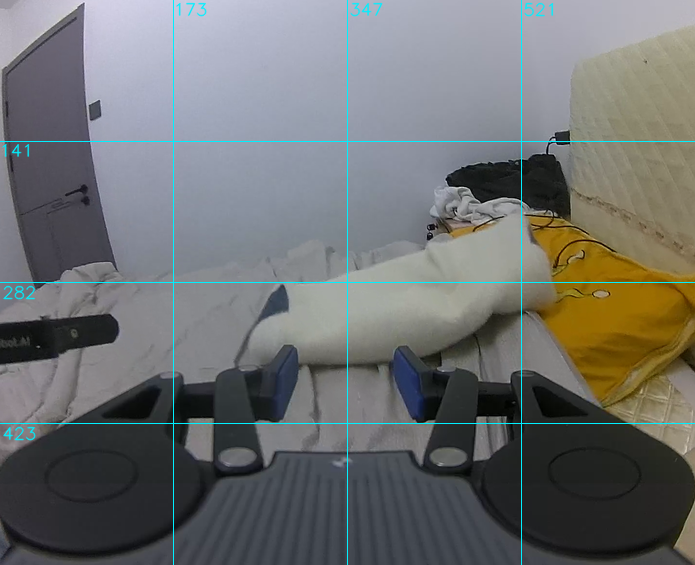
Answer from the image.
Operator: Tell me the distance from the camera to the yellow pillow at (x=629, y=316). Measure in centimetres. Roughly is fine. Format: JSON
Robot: {"value_cm": 34}
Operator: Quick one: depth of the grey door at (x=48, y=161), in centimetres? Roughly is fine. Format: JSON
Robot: {"value_cm": 142}
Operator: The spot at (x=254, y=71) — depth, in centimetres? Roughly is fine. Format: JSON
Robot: {"value_cm": 116}
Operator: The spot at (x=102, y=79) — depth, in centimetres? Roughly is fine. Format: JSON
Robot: {"value_cm": 122}
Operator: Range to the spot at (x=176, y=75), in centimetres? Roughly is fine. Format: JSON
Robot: {"value_cm": 120}
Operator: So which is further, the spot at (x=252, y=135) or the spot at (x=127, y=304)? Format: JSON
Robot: {"value": "spot at (x=252, y=135)"}
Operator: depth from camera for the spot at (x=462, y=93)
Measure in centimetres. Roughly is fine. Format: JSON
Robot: {"value_cm": 109}
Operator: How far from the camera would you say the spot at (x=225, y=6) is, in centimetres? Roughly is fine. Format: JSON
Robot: {"value_cm": 105}
